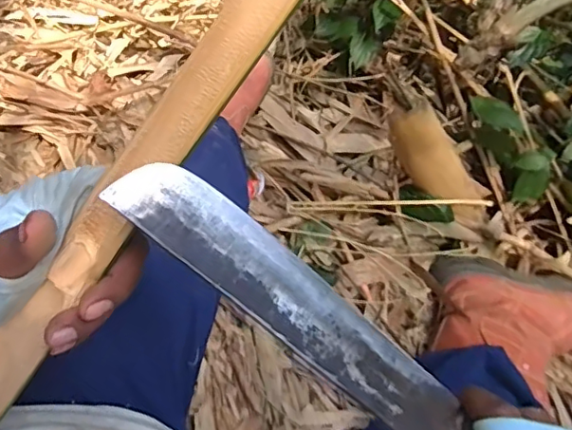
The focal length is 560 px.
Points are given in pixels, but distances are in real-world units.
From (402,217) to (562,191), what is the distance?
0.254 meters

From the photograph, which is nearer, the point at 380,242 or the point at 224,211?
the point at 224,211

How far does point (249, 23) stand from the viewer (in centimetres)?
26.4

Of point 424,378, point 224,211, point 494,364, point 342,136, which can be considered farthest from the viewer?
point 342,136

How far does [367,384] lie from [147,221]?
0.136m

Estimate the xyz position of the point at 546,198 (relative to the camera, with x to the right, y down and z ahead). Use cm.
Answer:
(41.4, -3.9, 100.4)

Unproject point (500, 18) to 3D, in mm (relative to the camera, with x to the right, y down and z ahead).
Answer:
(235, -222, 636)

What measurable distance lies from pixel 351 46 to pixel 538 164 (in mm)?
362

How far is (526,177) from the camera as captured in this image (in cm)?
97.9

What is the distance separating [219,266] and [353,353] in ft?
0.268

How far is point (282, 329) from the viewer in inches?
11.41

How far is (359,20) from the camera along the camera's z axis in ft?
3.460

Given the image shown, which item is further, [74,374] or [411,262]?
[411,262]

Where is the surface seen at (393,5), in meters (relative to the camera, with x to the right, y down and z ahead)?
(0.193, -0.385, 1.008)

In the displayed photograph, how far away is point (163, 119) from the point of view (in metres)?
0.279

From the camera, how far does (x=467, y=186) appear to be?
94.7cm

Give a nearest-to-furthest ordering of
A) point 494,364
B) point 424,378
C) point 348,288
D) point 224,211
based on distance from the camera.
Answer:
point 224,211, point 424,378, point 494,364, point 348,288

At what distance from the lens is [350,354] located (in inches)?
12.01

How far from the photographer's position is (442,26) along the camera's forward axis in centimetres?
101.3

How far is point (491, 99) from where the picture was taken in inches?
38.30

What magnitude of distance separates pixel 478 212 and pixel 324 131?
28.7 centimetres

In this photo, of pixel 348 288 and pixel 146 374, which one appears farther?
pixel 348 288

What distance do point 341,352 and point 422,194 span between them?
2.259ft
